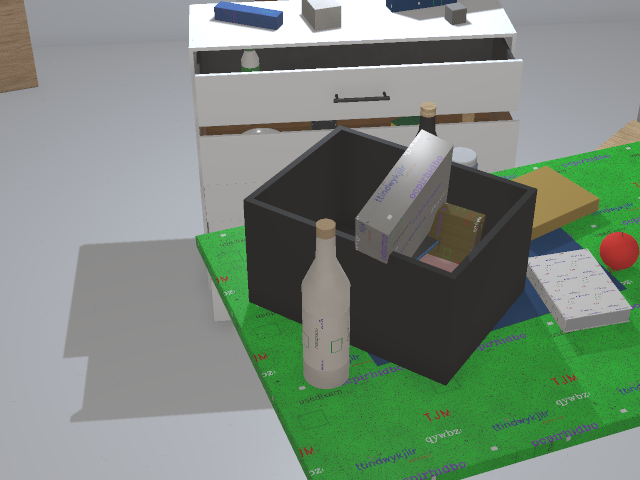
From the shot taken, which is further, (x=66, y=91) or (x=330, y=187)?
(x=66, y=91)

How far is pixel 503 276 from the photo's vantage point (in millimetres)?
1864

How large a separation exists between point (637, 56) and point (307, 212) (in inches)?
120.69

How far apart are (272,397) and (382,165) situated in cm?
49.8

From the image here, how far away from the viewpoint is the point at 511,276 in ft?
6.241

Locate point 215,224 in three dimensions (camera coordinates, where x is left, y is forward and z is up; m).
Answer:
(0.307, 3.226, 0.046)

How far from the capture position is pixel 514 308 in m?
1.953

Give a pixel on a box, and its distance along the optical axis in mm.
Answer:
(406, 200), 1690 mm

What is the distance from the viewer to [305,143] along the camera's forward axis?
2.905m

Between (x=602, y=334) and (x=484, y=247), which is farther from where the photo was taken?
(x=602, y=334)

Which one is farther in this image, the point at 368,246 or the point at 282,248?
the point at 282,248

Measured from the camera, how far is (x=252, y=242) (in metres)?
1.887

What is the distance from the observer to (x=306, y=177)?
1980 millimetres

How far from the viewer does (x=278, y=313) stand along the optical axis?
6.374ft

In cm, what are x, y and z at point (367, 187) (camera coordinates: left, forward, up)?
(-9.0, 207.0, 9.9)

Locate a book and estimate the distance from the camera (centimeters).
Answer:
(577, 290), 194.6 centimeters

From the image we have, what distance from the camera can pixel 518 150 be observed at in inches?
159.36

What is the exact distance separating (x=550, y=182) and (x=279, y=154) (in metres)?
0.901

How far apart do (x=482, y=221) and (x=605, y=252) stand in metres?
0.305
